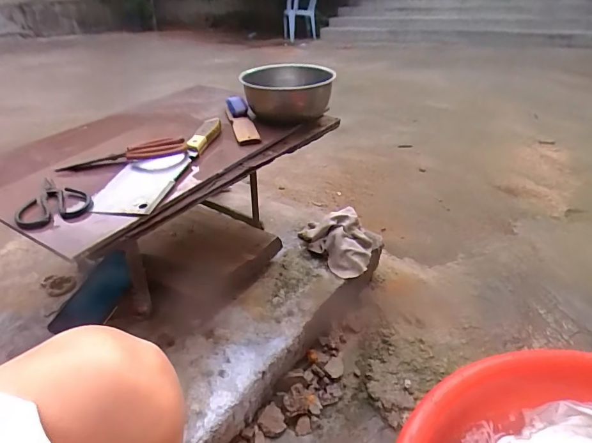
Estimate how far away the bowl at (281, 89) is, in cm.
77.7
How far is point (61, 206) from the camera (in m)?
0.489
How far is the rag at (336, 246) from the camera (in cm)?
86.1
